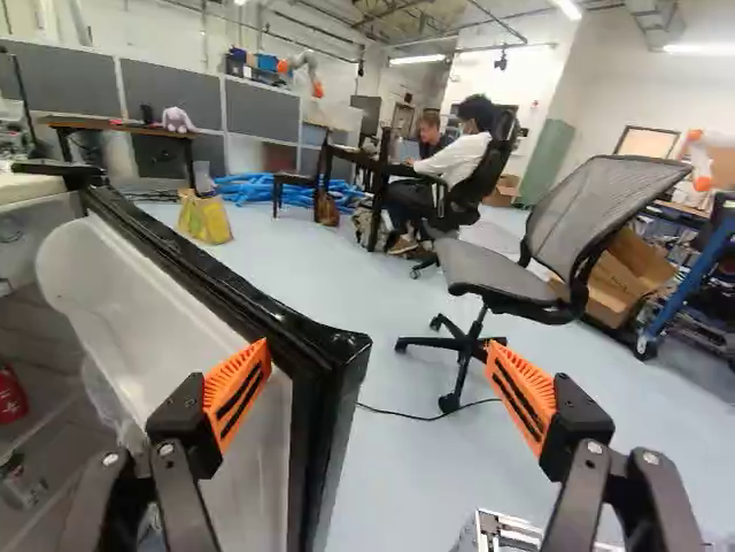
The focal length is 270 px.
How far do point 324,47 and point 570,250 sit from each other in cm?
784.7

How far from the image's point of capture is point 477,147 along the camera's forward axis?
1796mm

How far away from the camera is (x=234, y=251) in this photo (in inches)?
81.68

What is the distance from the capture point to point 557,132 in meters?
5.40

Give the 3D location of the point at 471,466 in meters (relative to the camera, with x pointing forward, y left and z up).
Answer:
(0.949, -0.324, -0.622)

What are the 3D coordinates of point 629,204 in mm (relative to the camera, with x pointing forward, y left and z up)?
(838, -784, 259)

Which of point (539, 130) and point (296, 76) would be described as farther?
point (539, 130)

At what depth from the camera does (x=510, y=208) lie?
5.89 metres

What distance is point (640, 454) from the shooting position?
0.10m

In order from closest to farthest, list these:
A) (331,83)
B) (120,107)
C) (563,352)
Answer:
(563,352) < (120,107) < (331,83)

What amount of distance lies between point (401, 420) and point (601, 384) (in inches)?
46.79

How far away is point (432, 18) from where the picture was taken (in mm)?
6032

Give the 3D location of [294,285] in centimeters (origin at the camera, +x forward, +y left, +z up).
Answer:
(181.1, 55.3, 1.0)

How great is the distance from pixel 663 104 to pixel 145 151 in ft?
24.08

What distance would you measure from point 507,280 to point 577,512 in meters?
1.06

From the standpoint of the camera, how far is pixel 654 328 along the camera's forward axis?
5.707 feet

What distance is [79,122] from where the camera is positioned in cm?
204.4

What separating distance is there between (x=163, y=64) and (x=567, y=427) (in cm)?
378.0

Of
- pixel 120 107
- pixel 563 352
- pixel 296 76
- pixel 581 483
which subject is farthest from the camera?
pixel 296 76

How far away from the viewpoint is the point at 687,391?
1531 mm

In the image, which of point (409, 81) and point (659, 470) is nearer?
point (659, 470)

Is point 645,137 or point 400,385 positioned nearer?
point 400,385

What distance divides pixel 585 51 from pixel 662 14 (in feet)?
4.30
